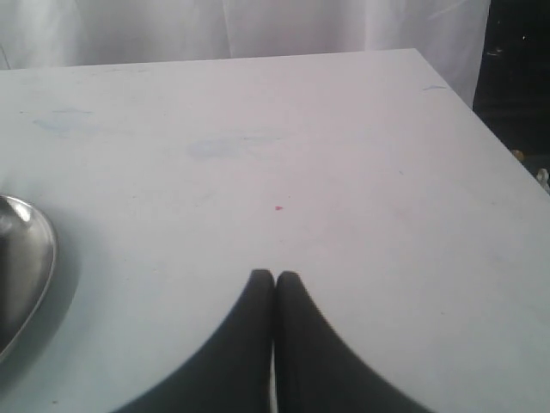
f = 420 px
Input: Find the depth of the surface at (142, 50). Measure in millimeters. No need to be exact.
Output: 747
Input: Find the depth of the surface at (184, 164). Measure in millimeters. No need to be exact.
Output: 453
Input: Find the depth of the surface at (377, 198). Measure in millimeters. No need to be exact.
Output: 389
